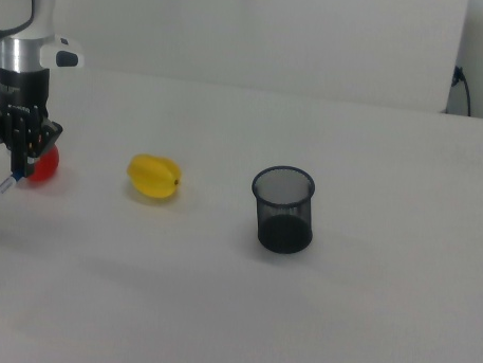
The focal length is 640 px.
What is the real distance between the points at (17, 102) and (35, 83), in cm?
3.8
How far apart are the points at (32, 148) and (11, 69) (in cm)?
13.1
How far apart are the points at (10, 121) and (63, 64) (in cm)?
12.6
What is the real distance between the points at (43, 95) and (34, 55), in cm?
7.1
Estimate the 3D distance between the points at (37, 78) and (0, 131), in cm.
12.7
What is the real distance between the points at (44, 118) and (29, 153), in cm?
6.5
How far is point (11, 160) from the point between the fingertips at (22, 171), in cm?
2.7
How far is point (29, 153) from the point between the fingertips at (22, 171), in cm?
5.1
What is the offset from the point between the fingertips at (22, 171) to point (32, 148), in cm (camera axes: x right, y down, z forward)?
2.2, -3.9, -3.6
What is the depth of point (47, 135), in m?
0.933
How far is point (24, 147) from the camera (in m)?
0.965
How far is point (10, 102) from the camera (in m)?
0.917
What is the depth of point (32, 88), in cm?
91.2
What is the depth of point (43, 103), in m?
0.937
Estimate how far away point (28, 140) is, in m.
0.955
